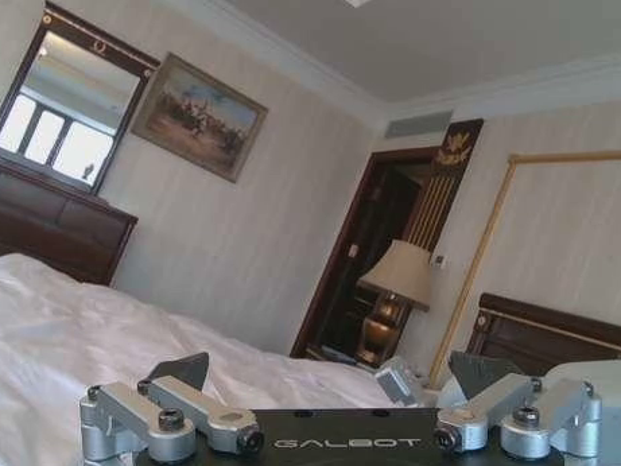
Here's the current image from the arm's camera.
The z-distance from the camera to the surface at 570,319 is seven feet.
When the surface at 210,217 and the surface at 46,200 are compared by distance to the camera, the closer is the surface at 46,200.
The distance from the camera to the surface at 437,59 is eleven feet.
The depth of the surface at 284,90 is thirteen feet.
The distance from the camera to the surface at 107,23 is eleven feet.
